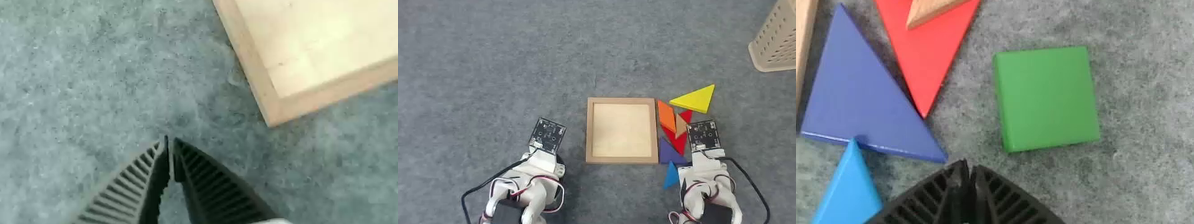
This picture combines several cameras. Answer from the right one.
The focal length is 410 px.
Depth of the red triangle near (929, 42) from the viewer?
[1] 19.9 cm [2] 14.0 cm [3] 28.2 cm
2

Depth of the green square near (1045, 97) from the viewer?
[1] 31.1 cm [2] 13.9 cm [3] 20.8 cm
2

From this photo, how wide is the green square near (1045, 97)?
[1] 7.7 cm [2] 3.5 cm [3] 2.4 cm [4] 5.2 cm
2

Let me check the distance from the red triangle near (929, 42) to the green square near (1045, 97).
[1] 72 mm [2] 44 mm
2

